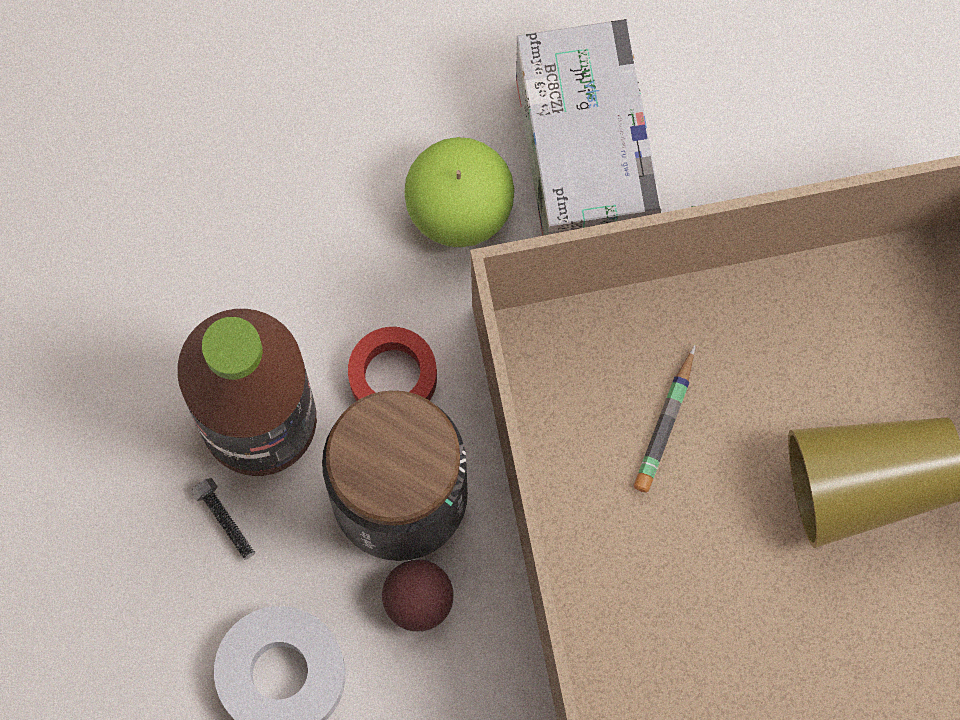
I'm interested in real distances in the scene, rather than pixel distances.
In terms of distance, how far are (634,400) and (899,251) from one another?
0.177m

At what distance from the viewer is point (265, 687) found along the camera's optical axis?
1.617 meters

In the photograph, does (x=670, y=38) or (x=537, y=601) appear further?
(x=670, y=38)

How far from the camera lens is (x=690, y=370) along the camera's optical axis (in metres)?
1.649

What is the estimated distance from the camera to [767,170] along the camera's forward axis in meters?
1.686

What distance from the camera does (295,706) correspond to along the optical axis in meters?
1.595

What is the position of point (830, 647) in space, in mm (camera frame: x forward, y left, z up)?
(1617, -195, -160)

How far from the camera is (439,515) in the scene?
1.544 meters

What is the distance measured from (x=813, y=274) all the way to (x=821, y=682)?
235 mm

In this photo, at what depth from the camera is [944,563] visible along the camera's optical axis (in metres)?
1.628

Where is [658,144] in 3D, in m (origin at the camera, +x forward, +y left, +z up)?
(1.690, -0.104, 0.125)

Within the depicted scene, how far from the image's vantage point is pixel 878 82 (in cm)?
169.8

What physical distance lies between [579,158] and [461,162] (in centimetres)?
6.8

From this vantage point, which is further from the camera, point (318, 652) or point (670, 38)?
point (670, 38)

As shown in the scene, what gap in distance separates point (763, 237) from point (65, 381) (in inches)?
15.95

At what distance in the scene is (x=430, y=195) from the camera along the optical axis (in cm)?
162.8
